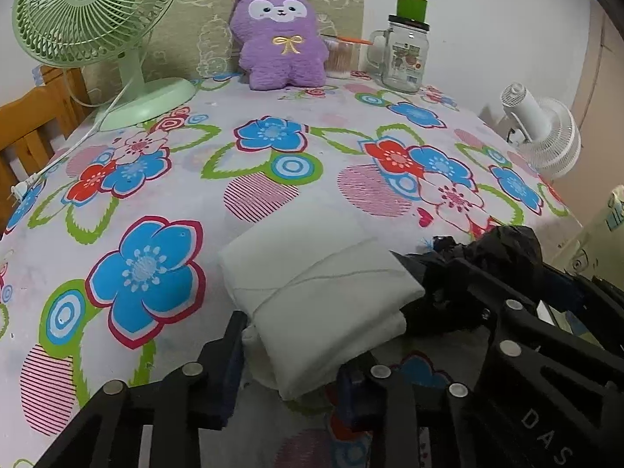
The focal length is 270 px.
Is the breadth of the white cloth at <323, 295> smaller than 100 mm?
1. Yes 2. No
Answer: 1
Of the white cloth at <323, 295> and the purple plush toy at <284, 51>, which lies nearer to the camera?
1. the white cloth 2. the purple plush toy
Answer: 1
